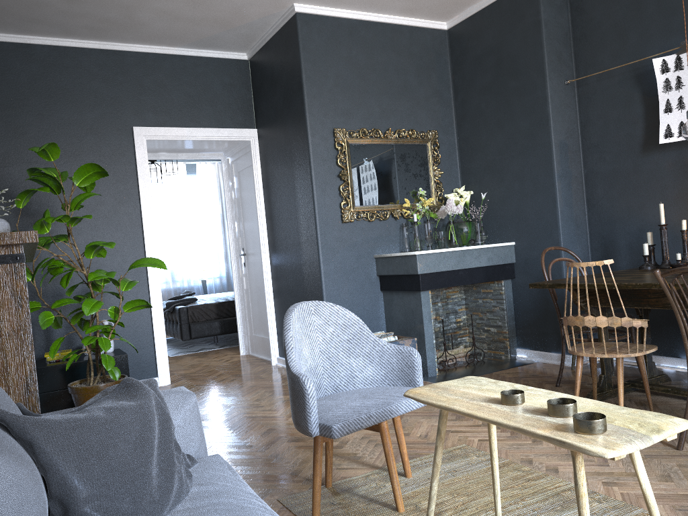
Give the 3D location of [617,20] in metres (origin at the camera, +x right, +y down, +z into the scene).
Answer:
(1.95, -1.76, 4.26)

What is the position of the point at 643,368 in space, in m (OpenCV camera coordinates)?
(1.56, 0.53, 3.11)

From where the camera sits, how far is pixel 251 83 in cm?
572

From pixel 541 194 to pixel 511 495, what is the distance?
2.87m

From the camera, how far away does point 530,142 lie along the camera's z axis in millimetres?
4679

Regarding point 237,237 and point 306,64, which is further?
point 237,237

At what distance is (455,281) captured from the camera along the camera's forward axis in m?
4.66

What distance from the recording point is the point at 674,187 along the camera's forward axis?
4.00m

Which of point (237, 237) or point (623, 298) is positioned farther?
point (237, 237)

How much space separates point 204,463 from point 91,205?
3824mm

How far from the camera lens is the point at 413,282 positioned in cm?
458

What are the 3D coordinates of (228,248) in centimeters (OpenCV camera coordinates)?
(-198, -32, 1023)

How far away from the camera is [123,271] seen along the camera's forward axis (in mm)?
5140

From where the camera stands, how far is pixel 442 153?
17.6 feet

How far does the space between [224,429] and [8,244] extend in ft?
6.80

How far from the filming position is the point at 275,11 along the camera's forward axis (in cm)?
480

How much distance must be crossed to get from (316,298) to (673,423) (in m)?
3.67

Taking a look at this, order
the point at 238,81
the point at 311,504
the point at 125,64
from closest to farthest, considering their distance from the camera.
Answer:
the point at 311,504, the point at 125,64, the point at 238,81

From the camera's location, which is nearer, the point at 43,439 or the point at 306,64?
the point at 43,439

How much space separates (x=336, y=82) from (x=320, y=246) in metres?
1.36

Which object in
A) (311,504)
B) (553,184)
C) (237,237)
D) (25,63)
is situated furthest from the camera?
(237,237)

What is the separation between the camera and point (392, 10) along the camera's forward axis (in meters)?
4.99

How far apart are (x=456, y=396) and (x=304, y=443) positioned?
1.65 m
